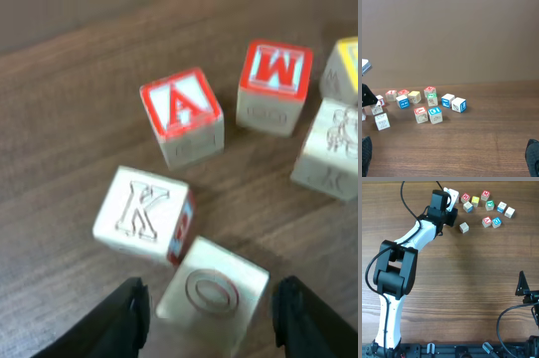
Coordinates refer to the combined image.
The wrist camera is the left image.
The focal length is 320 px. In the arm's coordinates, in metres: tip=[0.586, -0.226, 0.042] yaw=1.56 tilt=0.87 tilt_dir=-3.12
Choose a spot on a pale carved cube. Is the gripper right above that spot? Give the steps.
Pale carved cube: at (343, 148)
Where the gripper would land: (215, 298)
Gap right in the picture ≈ 0.054 m
Gap up in the picture ≈ 0.060 m
Picture right, in the arm's axes = (cos(yaw), sin(yaw)) = (cos(1.56), sin(1.56)) = (0.011, 1.000)
Picture up, in the arm's axes = (-sin(yaw), cos(yaw)) = (-1.000, 0.011)
Move = gap right × picture right + gap up × picture up = 0.054 × (0.011, 1.000) + 0.060 × (-1.000, 0.011) = (-0.059, 0.055) m
Target = tip + move = (0.586, -0.226) + (-0.059, 0.055) = (0.527, -0.171) m
Distance to move = √((-0.059)² + 0.055²) = 0.081 m
Lined up (within 0.02 m)? 0.081 ≥ 0.02, so no
